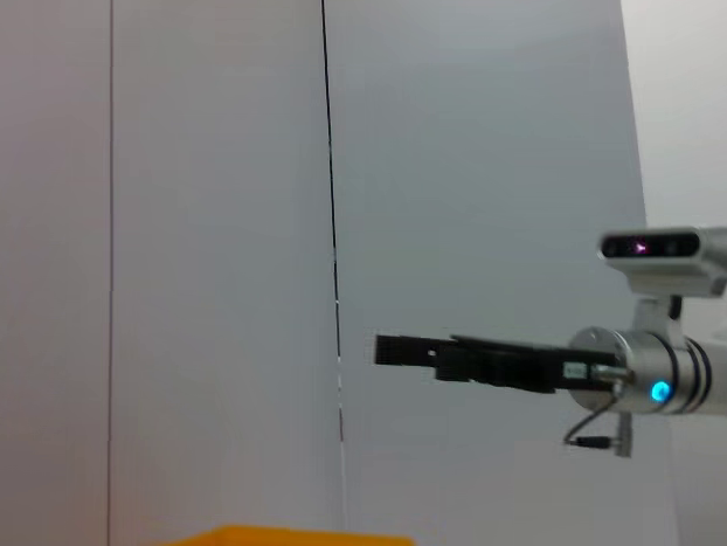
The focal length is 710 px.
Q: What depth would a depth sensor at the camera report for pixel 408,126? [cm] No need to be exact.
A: 98
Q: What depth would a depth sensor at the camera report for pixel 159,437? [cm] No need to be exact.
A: 64
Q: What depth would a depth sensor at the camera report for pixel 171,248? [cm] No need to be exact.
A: 69
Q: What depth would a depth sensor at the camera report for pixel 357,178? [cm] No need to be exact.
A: 100
